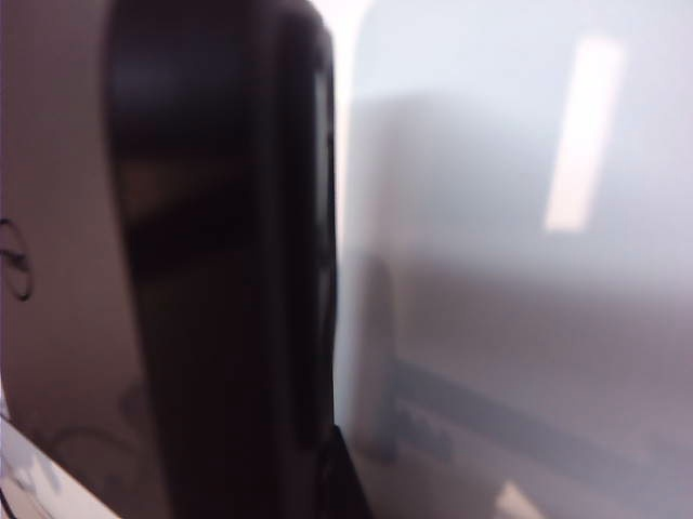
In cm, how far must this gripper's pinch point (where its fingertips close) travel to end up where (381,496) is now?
6.3

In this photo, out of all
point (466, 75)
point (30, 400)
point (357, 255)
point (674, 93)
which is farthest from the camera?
point (30, 400)

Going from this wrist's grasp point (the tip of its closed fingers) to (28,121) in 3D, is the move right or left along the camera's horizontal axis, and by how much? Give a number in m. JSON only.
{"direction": "left", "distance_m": 0.125}

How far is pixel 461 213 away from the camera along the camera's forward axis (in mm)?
114

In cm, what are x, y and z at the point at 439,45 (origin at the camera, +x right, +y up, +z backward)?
(1.9, 4.8, -11.1)

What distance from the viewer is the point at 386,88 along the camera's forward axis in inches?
4.78

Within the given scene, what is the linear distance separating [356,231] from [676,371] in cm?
7.8

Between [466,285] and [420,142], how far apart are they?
3.6 cm

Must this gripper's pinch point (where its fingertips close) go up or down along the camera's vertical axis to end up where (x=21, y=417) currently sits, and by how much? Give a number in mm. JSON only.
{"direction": "down", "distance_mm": 56}

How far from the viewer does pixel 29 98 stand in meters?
0.199

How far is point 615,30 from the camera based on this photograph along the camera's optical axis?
0.294ft

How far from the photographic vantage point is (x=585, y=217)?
9.8cm

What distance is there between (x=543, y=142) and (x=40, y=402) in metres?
0.273

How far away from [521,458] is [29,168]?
0.721 ft

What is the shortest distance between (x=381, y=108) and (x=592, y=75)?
48 millimetres

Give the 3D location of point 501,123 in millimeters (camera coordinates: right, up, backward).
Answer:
(32, 29, -106)

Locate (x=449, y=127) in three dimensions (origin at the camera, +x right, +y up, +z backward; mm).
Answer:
(22, 30, -113)

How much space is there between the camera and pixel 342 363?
145mm

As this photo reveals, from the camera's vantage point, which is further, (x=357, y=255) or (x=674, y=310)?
(x=357, y=255)

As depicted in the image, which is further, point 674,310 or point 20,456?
point 20,456

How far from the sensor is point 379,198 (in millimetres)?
128

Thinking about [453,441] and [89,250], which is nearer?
[453,441]

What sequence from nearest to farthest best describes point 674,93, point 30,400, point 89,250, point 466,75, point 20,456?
point 674,93 < point 466,75 < point 89,250 < point 30,400 < point 20,456

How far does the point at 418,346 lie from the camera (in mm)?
127

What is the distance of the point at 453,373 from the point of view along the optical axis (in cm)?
12.2

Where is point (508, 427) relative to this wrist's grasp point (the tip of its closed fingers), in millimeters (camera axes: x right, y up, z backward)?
(45, -2, -19)
